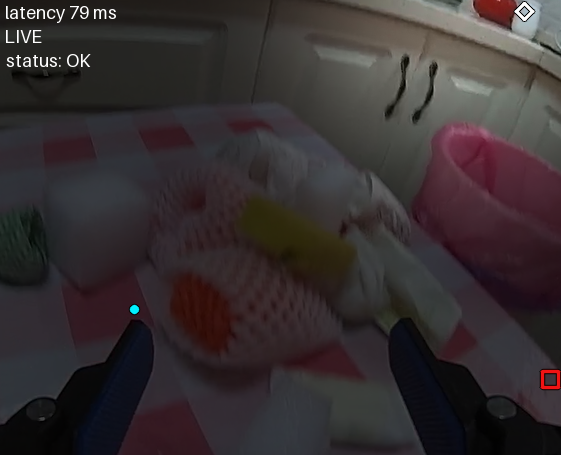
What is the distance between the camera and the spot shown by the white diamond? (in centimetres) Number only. 84.4
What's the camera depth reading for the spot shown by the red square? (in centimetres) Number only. 28.9
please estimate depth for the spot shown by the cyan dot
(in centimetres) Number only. 27.2
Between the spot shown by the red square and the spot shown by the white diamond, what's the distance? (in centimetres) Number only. 98.3
